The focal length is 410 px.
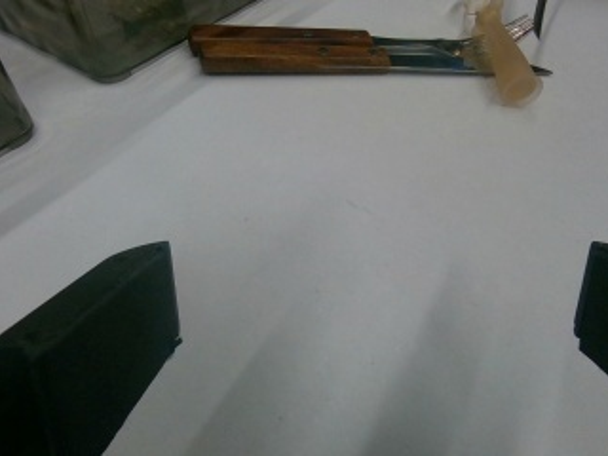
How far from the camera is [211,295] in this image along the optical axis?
14.0 centimetres

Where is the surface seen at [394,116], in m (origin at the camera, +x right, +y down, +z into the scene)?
(0.045, -0.056, 0.204)

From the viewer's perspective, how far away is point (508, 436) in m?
0.118

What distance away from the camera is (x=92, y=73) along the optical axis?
0.198m

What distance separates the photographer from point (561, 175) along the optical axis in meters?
0.188

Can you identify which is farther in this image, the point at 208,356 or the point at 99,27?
the point at 99,27

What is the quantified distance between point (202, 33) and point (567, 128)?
198 millimetres

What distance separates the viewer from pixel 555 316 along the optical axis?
0.142 meters

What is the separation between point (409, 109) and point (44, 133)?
16.5 centimetres

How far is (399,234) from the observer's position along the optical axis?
16.0 cm

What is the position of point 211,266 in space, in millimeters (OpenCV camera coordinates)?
(-32, 13, 146)

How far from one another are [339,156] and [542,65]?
16.5cm

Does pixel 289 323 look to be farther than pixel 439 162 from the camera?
No

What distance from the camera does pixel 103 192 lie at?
0.162 m

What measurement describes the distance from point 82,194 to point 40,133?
0.133ft

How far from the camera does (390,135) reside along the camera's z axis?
0.638ft

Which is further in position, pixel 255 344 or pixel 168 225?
pixel 168 225
